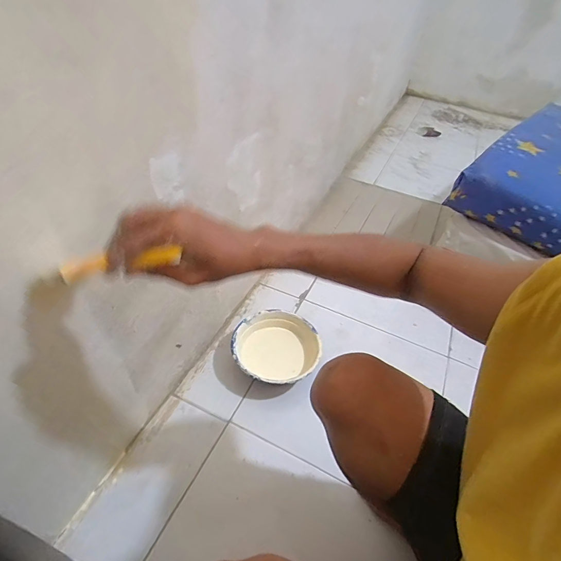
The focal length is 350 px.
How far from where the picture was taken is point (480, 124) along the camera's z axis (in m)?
2.284

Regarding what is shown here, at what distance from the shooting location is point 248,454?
681 millimetres

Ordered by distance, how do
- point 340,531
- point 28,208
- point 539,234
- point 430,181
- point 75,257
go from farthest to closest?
point 430,181 > point 539,234 > point 340,531 > point 75,257 > point 28,208

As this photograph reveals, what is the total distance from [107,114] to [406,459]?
519mm

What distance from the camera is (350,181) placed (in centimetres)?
152.2

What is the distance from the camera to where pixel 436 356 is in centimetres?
89.4

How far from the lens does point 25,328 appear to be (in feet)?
1.237

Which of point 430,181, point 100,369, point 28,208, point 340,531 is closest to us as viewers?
point 28,208

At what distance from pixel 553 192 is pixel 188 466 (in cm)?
98.6

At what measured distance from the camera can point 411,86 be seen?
2409 millimetres

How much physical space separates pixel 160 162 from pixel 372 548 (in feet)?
2.278

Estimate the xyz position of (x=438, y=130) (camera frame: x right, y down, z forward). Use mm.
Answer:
(942, -893, 2093)

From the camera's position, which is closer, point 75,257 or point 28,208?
point 28,208

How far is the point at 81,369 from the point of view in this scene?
485mm

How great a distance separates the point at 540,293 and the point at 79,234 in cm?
43.9

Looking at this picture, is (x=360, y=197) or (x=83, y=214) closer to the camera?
(x=83, y=214)

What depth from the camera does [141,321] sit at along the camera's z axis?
571 millimetres

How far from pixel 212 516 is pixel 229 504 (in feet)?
0.108

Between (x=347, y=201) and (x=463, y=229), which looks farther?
(x=347, y=201)

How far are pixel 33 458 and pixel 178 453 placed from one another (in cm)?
27.6

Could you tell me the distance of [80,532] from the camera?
516 mm

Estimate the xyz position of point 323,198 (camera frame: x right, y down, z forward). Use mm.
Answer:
(170, -324, 1385)

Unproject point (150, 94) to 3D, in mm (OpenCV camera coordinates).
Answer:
(-169, -242, 455)
